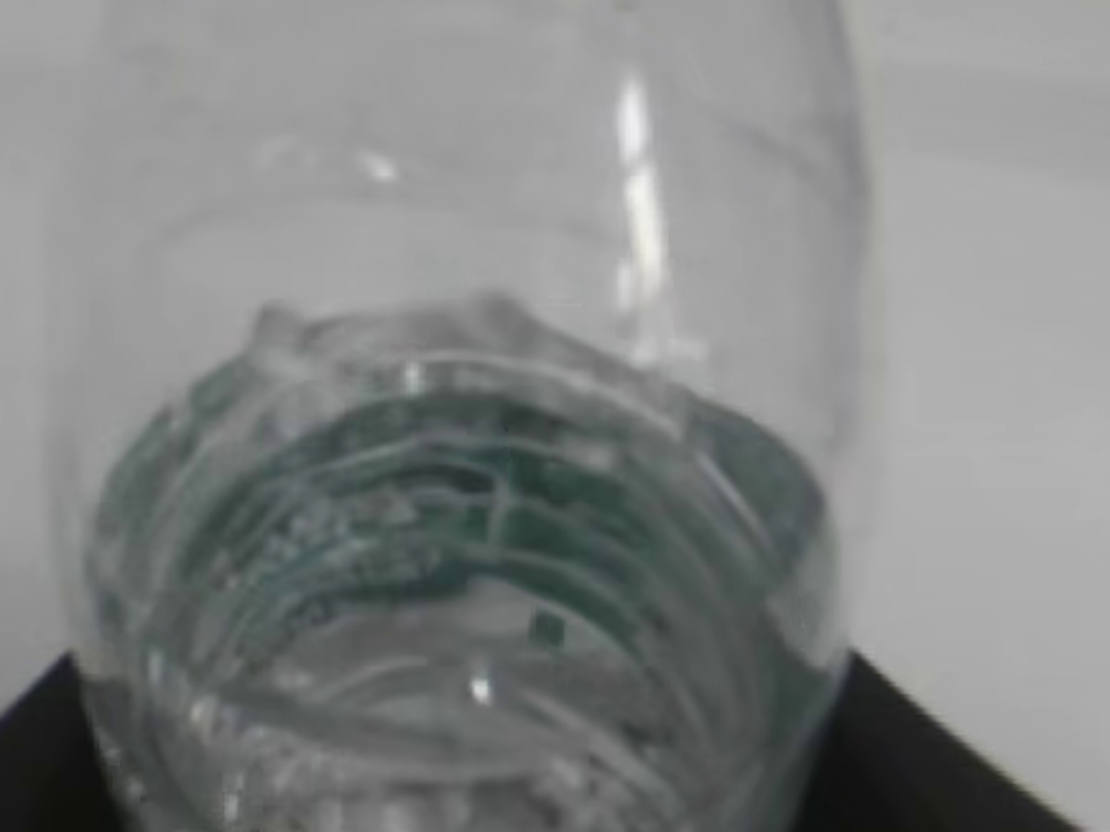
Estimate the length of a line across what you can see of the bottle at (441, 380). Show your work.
Physical span ≈ 17.1 cm
Edges: (54, 380), (863, 380)
Span in the image = 863 - 54 = 809 px
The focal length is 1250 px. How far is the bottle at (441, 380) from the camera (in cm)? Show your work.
Distance from the camera = focal length * physical span / span in the image = 1250 * 17.1 / 809 = 26.4 cm
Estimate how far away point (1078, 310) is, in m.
0.277
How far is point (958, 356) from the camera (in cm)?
26.5
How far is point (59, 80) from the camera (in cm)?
39.4
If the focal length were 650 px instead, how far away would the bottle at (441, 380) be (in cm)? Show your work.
Distance from the camera = focal length * physical span / span in the image = 650 * 17.1 / 809 = 13.7 cm
